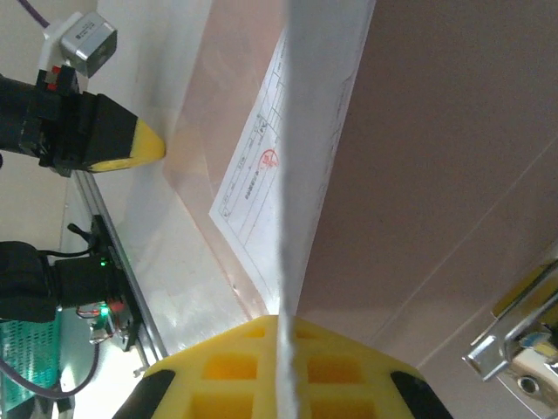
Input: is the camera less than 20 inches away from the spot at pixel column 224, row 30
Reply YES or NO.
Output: YES
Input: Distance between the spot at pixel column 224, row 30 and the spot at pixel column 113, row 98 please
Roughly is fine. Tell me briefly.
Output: Somewhere around 10 inches.
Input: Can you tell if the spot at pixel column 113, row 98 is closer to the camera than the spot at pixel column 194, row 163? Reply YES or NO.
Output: NO
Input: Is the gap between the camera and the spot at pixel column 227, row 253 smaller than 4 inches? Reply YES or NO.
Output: NO
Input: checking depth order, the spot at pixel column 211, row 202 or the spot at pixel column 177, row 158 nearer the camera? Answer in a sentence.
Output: That's the spot at pixel column 211, row 202.
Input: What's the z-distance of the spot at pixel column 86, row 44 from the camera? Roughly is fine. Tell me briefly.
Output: Estimated at 11 inches.
